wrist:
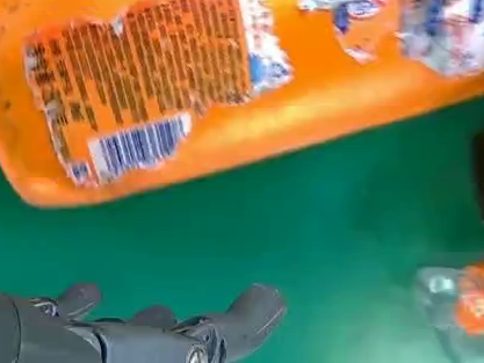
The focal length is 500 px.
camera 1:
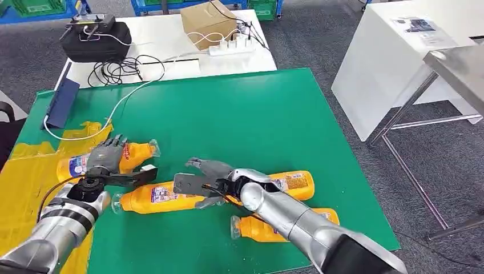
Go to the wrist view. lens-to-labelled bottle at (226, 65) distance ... 16.0 cm.
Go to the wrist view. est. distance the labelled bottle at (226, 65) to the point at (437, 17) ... 7.1 cm.
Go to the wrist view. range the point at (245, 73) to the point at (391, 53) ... 5.1 cm.
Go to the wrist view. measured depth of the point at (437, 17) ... 17.7 cm.
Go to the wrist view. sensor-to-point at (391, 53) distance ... 17.8 cm.
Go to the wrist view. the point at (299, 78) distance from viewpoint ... 17.1 cm.
